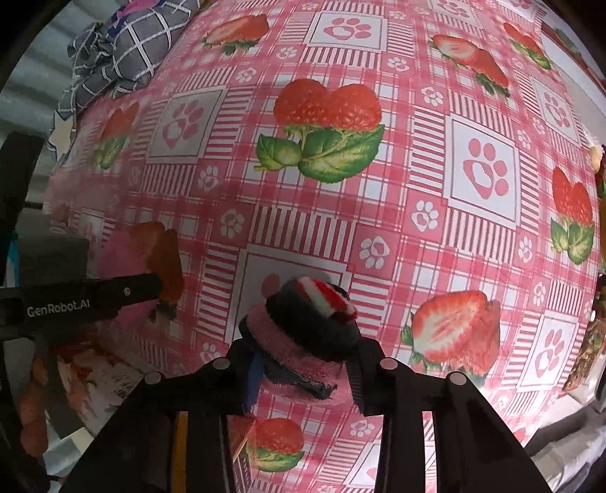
What's the 3D distance pixel (348, 158) to pixel (433, 183)?
(1) 35 mm (2) 57 mm
Answer: (2) 57 mm
Report the depth value at pixel (348, 158).
(1) 136 mm (2) 225 mm (3) 82 mm
Answer: (1) 136 mm
Depth estimate for pixel (354, 160), please.
(1) 215 mm (2) 135 mm
Answer: (2) 135 mm
Compare pixel (161, 355) with pixel (433, 183): which one is closer to the camera?
(1) pixel (161, 355) (2) pixel (433, 183)
Answer: (2) pixel (433, 183)
Find the depth of pixel (185, 251).
(1) 154 mm (2) 217 mm
Answer: (1) 154 mm
Need depth of pixel (141, 389) from the camera.
(1) 132 mm (2) 60 mm
Answer: (2) 60 mm
How far away from the viewer does pixel (422, 154) sit?
(1) 128 mm (2) 76 mm
Answer: (1) 128 mm
